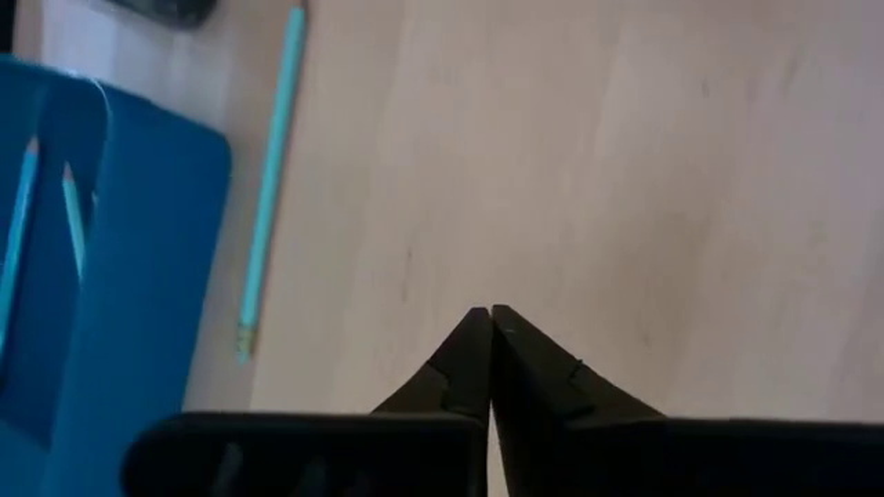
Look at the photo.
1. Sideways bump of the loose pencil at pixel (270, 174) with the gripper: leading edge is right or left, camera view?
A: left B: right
A: left
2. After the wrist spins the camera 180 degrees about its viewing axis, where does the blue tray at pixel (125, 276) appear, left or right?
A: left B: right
B: right
